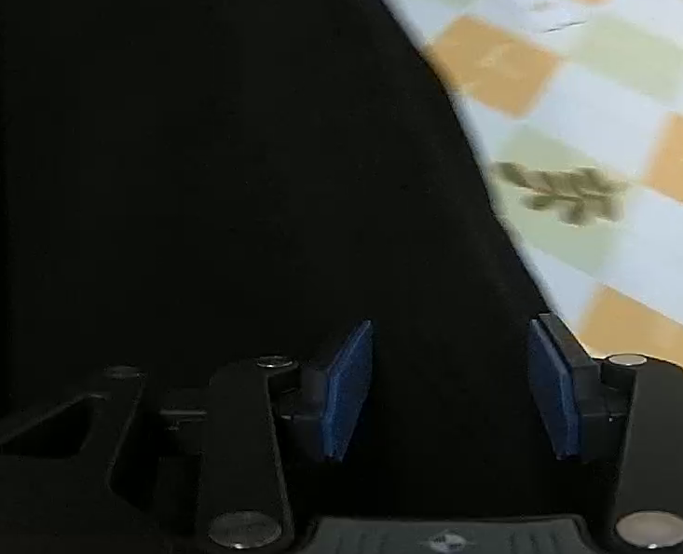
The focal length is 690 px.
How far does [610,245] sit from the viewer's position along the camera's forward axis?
235 millimetres

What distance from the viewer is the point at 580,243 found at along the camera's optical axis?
236 mm

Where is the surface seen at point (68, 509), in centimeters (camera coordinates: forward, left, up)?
(6.2, 2.7, -2.4)

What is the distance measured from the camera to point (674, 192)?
0.818 feet

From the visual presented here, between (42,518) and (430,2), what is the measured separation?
12.18 inches

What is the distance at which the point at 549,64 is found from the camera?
0.963 feet

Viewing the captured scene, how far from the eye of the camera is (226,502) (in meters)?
0.067

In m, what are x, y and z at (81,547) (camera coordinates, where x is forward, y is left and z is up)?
(0.057, 0.024, -0.026)

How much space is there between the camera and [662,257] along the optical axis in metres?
0.231

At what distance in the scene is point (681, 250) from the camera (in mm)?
233

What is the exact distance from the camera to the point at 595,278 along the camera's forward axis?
8.92 inches

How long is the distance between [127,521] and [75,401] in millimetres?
31

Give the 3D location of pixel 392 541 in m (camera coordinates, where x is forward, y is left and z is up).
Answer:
(0.060, -0.004, -0.024)

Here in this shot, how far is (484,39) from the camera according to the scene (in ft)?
0.988
